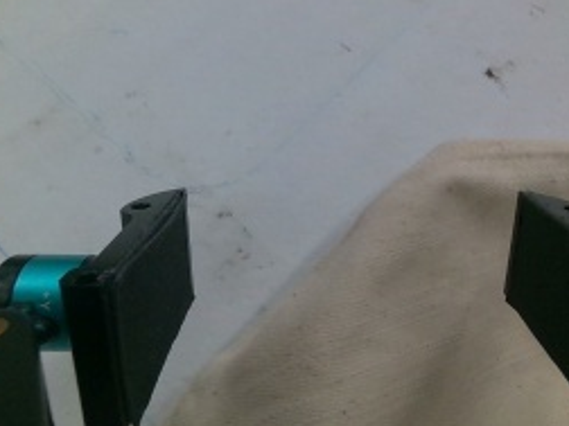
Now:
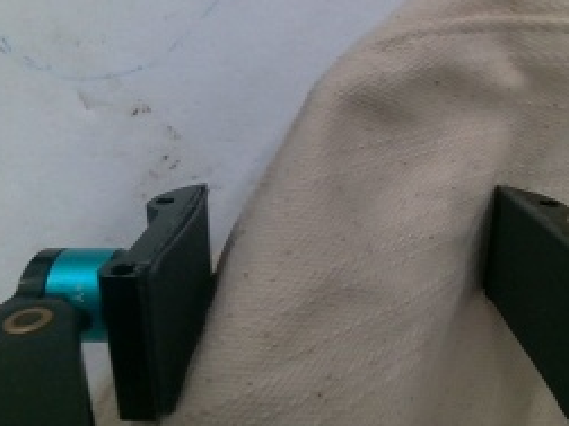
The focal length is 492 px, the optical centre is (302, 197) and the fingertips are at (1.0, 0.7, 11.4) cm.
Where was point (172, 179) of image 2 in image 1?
[243, 267]
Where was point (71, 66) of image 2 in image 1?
[176, 177]
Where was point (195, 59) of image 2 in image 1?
[267, 181]
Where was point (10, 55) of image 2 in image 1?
[132, 164]
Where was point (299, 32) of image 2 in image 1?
[345, 170]
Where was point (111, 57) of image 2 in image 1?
[206, 173]
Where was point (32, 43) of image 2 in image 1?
[150, 158]
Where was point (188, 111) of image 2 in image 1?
[259, 218]
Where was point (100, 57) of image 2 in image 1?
[198, 172]
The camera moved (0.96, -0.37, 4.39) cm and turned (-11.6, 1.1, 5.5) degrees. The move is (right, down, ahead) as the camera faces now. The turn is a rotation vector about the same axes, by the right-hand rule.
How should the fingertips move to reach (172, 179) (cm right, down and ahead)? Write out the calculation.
In image 1: (243, 267)
Lens distortion: small
With the camera's turn undone = (243, 267) rotated by (11.6, -1.1, -5.5) degrees = (236, 173)
Disparity in x = 236 - 172 = 64 px
Pixels from centre = 236 - 302 = -66 px
Depth = (focal length × move right - pixels from centre × move ahead) / disparity = (492 × 0.96 - (-66) × 4.39) / 64 = (472.32 - (-289.74)) / 64 = 762.06 / 64 = 11.9 cm
Right of the camera = (x - centre x) × depth / focal length = (172 - 302) × 11.9 / 492 = -3.1 cm
Down from the camera = (y - centre y) × depth / focal length = (179 - 197) × 11.9 / 492 = -0.4 cm
From the fingertips = (right, down, depth) - fingertips = (-3.1, -0.4, 11.9) - (1.0, 0.7, 11.4) = (-4.1, -1.1, 0.5) cm
If I closed now, would that point be between the fingertips? maybe
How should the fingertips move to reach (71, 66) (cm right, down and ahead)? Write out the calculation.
In image 1: (176, 177)
Lens distortion: small
With the camera's turn undone = (176, 177) rotated by (11.6, -1.1, -5.5) degrees = (156, 88)
Disparity in x = 156 - 71 = 85 px
Pixels from centre = 156 - 302 = -146 px
Depth = (focal length × move right - pixels from centre × move ahead) / disparity = (492 × 0.96 - (-146) × 4.39) / 85 = (472.32 - (-640.94)) / 85 = 1113.26 / 85 = 13.1 cm
Right of the camera = (x - centre x) × depth / focal length = (71 - 302) × 13.1 / 492 = -6.2 cm
Down from the camera = (y - centre y) × depth / focal length = (66 - 197) × 13.1 / 492 = -3.5 cm
From the fingertips = (right, down, depth) - fingertips = (-6.2, -3.5, 13.1) - (1.0, 0.7, 11.4) = (-7.2, -4.2, 1.7) cm
If I closed now, would that point be between the fingertips? no
